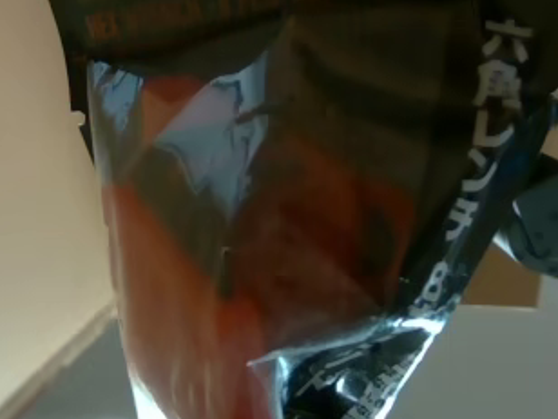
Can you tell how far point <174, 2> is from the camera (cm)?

8.0 centimetres

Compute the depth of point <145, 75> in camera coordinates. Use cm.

8.1 centimetres

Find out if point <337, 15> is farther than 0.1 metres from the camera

no

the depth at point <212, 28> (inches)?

3.1 inches

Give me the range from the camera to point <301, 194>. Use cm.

7.7 centimetres

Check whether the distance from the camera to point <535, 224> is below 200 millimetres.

no

